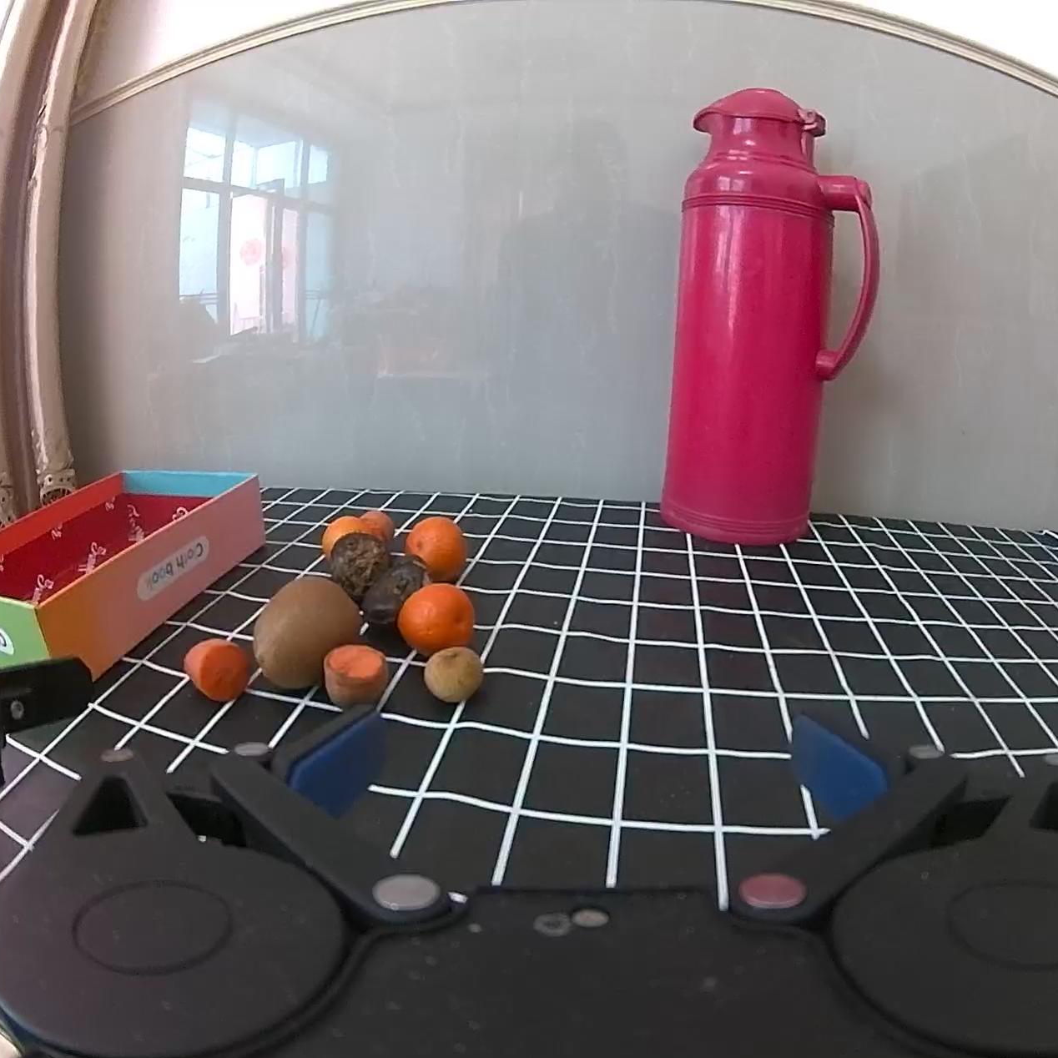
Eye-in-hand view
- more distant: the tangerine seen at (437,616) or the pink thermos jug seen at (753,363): pink thermos jug
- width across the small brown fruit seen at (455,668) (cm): 3
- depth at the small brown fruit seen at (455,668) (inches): 11
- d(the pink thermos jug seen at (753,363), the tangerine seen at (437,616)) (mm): 309
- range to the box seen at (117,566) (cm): 28
